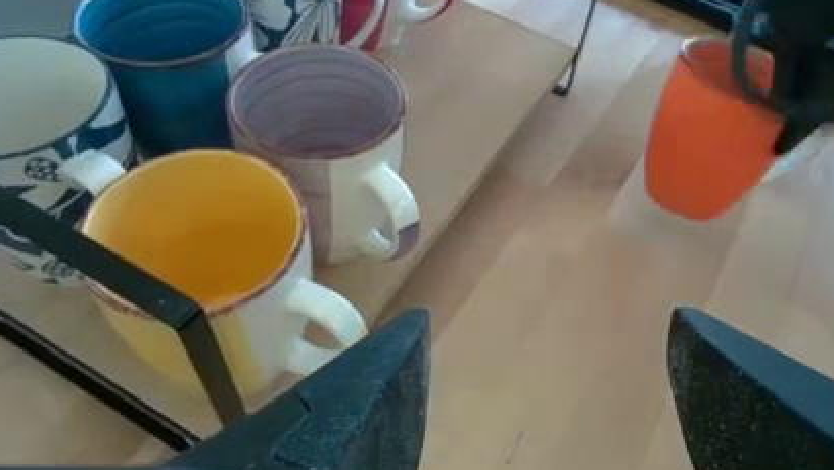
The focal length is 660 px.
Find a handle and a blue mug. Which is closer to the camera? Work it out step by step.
Handle: at (313, 301), depth ≈ 27.5 cm
Blue mug: at (160, 23), depth ≈ 36.9 cm
Comparison: 27.5 < 36.9
Answer: handle
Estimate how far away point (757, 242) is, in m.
0.51
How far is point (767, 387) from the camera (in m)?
0.08
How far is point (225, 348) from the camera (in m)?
0.27
